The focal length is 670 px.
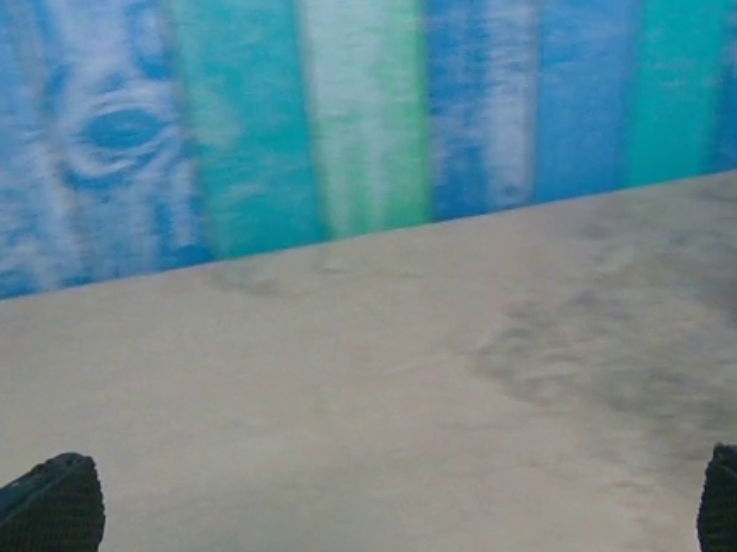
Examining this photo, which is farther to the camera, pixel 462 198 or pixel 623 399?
pixel 462 198

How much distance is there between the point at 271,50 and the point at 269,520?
1.087ft

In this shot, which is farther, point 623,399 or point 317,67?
point 317,67

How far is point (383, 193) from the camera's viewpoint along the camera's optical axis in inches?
22.36

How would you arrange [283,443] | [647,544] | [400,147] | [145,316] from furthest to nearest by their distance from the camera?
[400,147] → [145,316] → [283,443] → [647,544]

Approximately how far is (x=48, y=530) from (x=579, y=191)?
58.9 cm

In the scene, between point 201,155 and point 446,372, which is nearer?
point 446,372

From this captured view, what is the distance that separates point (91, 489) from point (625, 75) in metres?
0.579

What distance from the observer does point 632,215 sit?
21.96 inches

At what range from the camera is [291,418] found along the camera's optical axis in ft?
1.254

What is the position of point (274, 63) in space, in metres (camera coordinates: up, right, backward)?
(0.159, -0.070, -0.497)

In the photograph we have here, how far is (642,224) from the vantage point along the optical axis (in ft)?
1.788

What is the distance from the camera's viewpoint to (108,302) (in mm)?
498

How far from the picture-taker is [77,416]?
1.298 ft

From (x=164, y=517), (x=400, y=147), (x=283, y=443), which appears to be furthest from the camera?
(x=400, y=147)

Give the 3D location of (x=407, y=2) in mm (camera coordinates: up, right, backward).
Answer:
(208, 30, -498)

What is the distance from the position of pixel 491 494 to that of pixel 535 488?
22mm

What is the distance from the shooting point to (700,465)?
330mm

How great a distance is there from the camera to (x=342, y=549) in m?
0.307

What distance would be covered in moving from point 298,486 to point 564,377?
6.58 inches

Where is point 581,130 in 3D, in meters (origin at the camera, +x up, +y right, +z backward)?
(0.130, 0.190, -0.584)

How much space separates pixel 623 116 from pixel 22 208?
1.658ft

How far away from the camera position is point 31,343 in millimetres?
460
